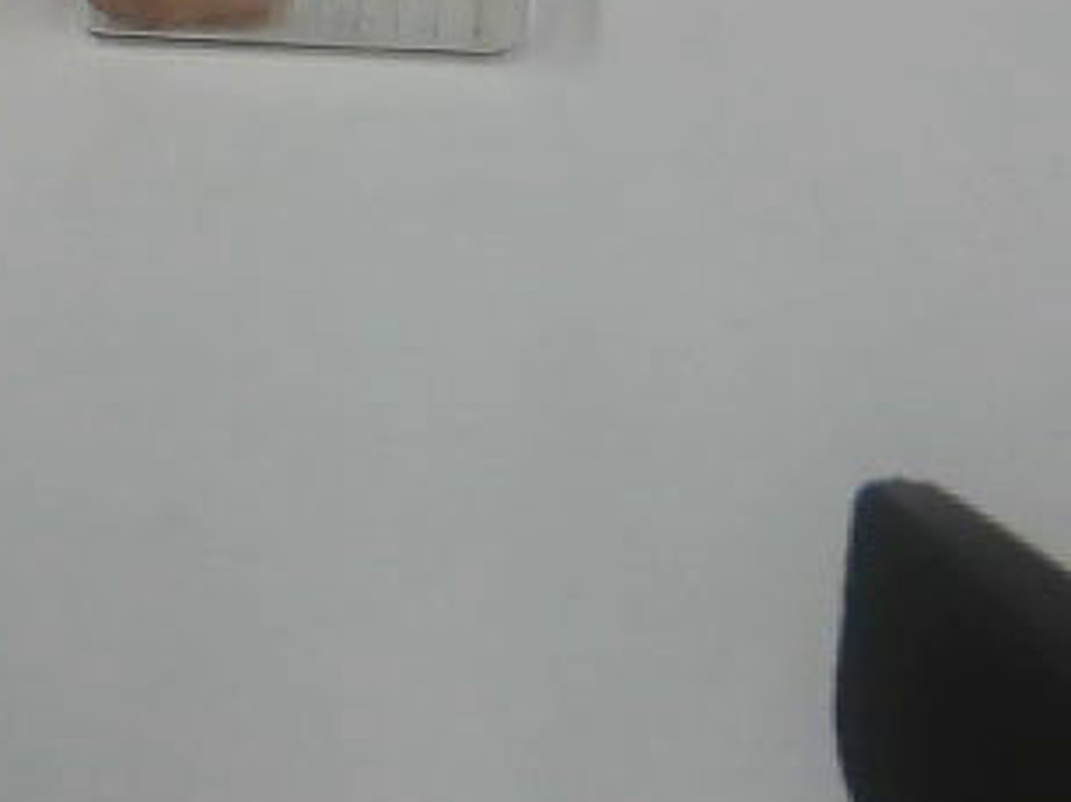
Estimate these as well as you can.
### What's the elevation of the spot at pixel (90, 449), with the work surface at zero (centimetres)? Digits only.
0.0

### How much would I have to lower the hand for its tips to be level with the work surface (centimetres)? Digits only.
23.2

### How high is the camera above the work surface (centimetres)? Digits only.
34.4

